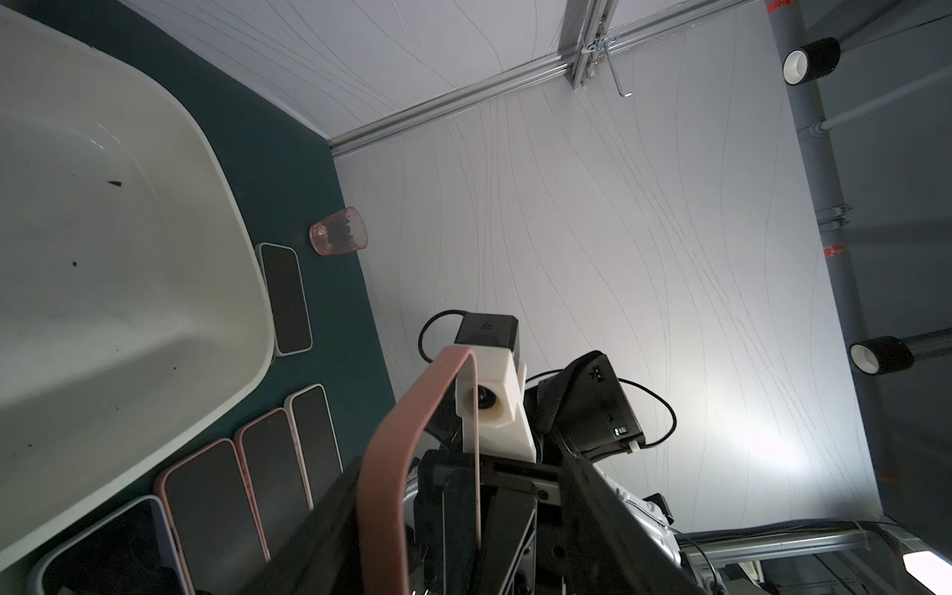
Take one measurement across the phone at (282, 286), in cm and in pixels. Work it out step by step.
Physical size ≈ 15.0 cm
Edge pixels: (274, 244), (296, 353)
Size in the image = √((296 − 274)² + (353 − 244)²) = 111 px
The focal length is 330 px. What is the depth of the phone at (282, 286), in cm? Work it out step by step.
Distance from the camera = focal length × physical size ÷ size in the image = 330 × 15.0 ÷ 111 = 44.6 cm
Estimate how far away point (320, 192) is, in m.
0.660
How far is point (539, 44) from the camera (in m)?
0.642
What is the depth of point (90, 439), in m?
0.249
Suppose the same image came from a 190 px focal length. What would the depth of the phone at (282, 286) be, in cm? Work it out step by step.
Distance from the camera = focal length × physical size ÷ size in the image = 190 × 15.0 ÷ 111 = 25.7 cm
